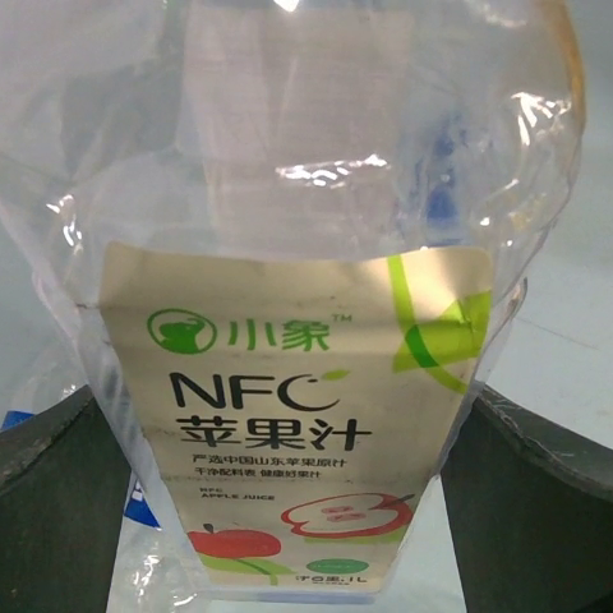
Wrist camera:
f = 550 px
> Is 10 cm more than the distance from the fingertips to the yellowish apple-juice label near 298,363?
Yes.
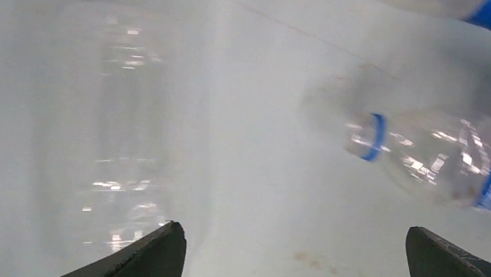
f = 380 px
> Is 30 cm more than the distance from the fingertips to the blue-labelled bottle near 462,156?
Yes.
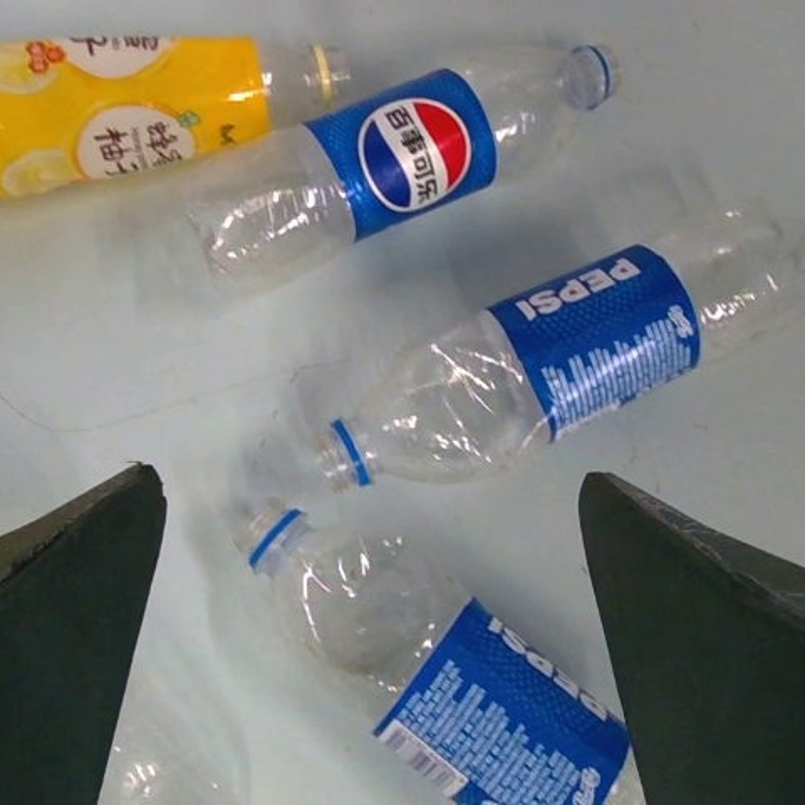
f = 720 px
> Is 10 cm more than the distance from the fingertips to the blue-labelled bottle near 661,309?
No.
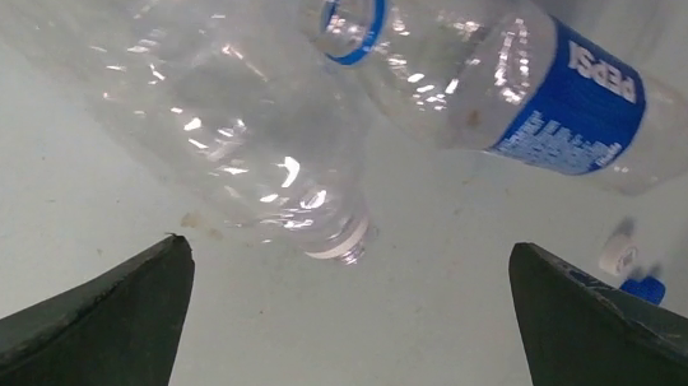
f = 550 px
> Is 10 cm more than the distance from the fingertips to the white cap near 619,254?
No.
